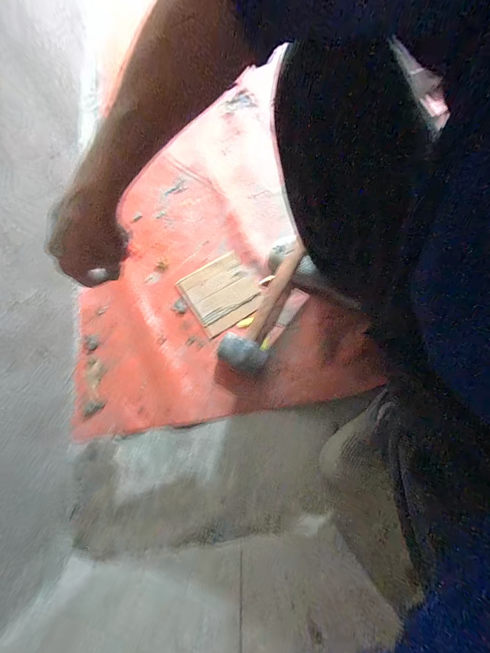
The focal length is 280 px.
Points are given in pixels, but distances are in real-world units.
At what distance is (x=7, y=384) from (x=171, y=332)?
27.8cm

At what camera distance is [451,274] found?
15.65 inches

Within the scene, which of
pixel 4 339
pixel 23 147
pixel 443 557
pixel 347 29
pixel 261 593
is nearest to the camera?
pixel 347 29

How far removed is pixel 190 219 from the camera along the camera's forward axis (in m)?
0.677

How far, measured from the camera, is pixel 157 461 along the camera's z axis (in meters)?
0.540

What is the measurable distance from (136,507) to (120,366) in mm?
268

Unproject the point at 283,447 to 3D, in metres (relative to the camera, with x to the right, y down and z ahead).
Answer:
(0.078, 0.245, 0.562)

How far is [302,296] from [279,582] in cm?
48.4

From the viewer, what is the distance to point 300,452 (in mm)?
558

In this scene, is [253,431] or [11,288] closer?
[11,288]

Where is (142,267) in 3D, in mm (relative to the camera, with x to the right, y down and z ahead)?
(-236, -135, 640)

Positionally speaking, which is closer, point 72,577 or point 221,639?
point 221,639

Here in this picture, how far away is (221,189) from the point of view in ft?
2.261

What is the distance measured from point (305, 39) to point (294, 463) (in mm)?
612

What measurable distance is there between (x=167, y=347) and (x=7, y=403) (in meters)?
0.271

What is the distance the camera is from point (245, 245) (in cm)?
65.6

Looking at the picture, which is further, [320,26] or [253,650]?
[253,650]

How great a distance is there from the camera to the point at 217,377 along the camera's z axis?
1.924 ft

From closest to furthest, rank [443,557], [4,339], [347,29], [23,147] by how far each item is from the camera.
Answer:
[347,29], [443,557], [4,339], [23,147]

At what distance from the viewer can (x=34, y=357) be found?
1.533 feet

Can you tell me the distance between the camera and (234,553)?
46.7 cm

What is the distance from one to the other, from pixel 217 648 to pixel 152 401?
14.57 inches

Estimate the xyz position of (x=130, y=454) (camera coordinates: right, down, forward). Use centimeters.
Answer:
(-22.3, 24.9, 54.1)
